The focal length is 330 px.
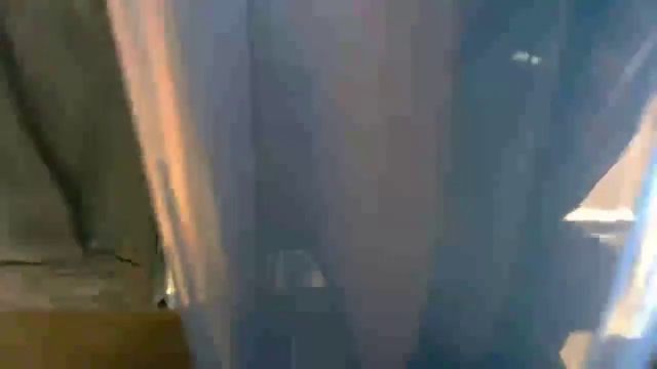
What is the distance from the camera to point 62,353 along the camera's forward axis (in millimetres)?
36

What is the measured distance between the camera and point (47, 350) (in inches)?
1.40

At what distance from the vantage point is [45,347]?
0.116 feet

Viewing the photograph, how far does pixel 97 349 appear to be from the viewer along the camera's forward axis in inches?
1.42

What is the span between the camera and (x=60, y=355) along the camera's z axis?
0.036 m
